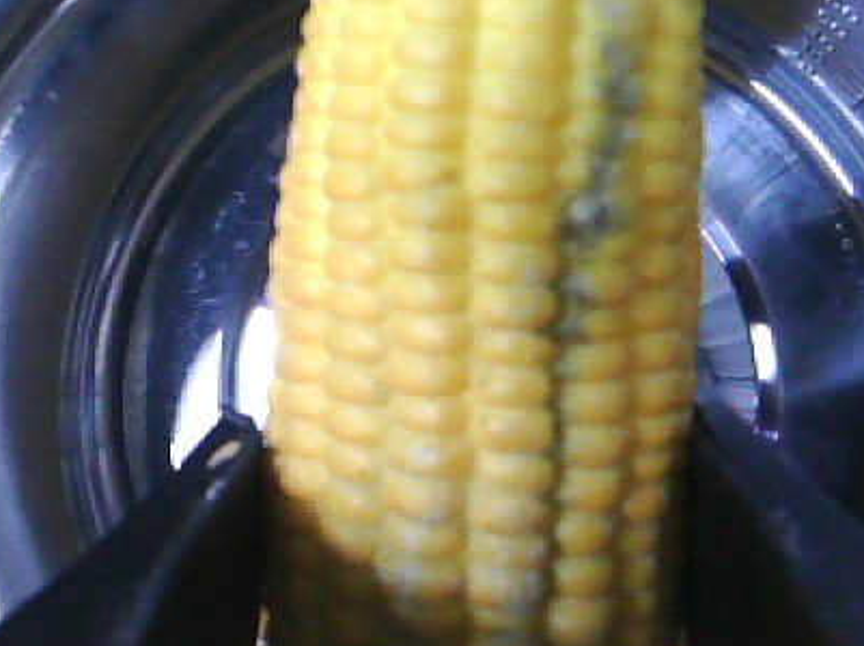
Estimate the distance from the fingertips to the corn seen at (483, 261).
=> 3.4 centimetres
